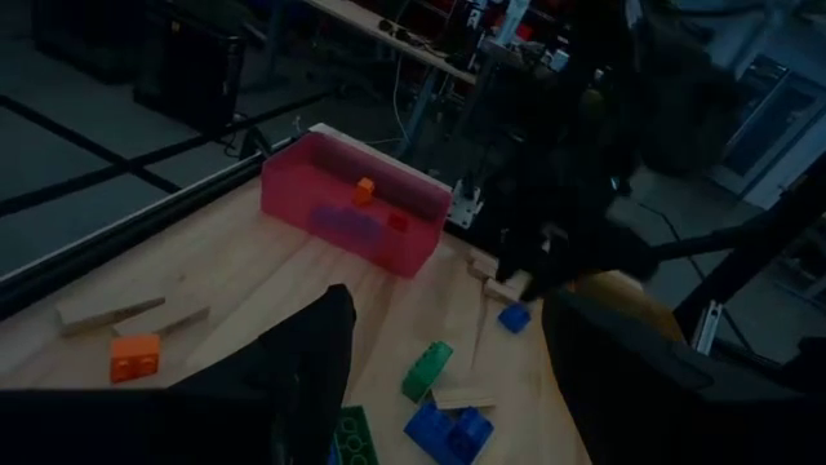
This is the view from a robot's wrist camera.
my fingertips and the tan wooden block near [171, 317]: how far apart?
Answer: Roughly 35.8 centimetres
